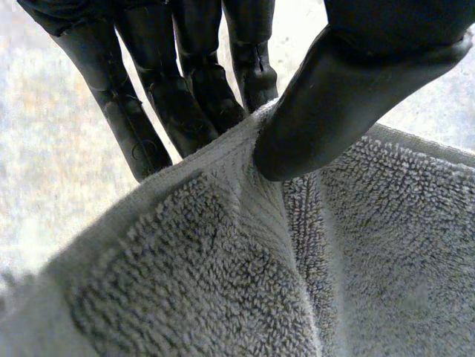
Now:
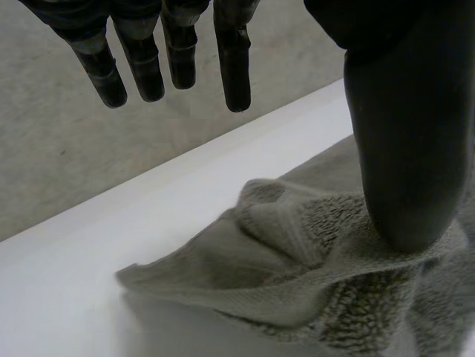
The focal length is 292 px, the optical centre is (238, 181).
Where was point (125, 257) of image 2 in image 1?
out of view
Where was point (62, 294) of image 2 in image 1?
out of view
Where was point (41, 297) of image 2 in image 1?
out of view
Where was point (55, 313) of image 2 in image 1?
out of view
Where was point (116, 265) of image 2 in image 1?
out of view
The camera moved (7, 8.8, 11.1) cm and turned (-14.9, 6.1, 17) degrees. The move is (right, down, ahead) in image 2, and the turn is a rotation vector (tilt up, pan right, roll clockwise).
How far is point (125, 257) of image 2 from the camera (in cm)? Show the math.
Match in image 1: out of view, so can't triangulate
Estimated depth ≈ 35.7 cm
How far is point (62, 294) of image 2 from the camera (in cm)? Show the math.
Match in image 1: out of view, so can't triangulate
Estimated depth ≈ 32.8 cm
